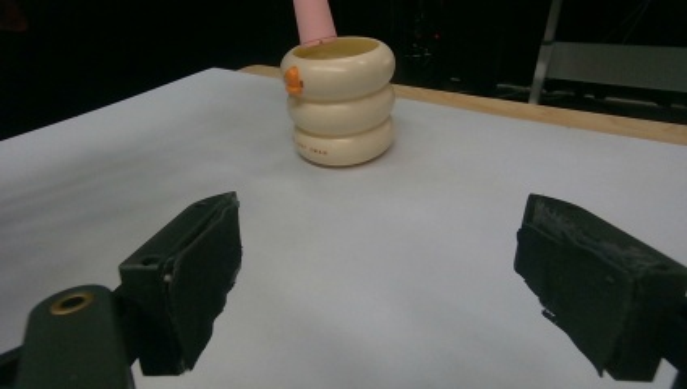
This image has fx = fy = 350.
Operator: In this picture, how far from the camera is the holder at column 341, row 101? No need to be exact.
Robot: 12 inches
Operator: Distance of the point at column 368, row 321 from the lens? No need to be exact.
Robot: 8 inches
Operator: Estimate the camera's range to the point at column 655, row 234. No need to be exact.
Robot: 9 inches
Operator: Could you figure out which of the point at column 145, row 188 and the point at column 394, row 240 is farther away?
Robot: The point at column 145, row 188
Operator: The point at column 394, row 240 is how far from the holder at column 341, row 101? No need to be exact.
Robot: 5 inches
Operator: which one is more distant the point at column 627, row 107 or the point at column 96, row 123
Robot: The point at column 627, row 107
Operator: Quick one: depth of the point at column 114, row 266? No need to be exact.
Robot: 10 inches
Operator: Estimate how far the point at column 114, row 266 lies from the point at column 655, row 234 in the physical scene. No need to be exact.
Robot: 15 inches
